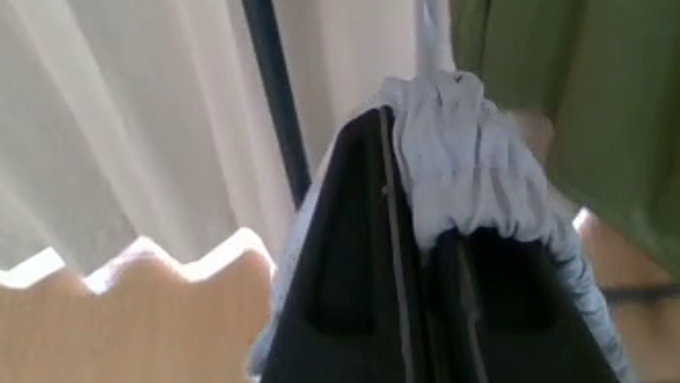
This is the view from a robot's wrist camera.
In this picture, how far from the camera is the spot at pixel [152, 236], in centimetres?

Looks like 114.7 centimetres.

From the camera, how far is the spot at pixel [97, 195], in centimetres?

Close to 104.9 centimetres.

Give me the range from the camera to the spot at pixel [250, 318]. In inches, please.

About 43.4 inches from the camera.

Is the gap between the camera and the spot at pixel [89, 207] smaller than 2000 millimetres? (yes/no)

yes

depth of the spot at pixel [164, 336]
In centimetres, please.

Maybe 110.0 centimetres.

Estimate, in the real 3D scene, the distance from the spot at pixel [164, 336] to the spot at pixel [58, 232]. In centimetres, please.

Straight line: 23.5 centimetres.

